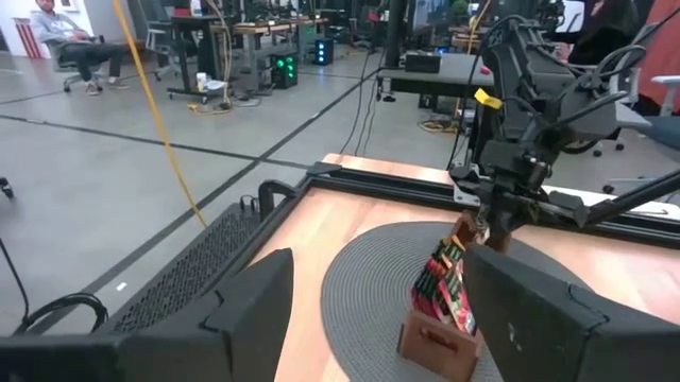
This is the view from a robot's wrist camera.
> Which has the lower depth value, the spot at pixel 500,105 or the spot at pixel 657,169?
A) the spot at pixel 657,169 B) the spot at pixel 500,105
B
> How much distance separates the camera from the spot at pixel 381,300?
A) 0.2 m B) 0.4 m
B
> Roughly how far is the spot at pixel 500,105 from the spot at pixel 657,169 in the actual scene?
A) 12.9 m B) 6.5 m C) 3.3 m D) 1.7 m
C
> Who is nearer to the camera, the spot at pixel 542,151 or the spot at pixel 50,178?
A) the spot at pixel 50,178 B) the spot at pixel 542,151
B
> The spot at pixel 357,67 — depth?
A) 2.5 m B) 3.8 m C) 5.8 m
C
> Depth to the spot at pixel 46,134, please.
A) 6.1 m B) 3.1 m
B
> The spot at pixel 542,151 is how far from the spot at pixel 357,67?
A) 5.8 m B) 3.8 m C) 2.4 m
A
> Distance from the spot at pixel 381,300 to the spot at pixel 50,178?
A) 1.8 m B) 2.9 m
B
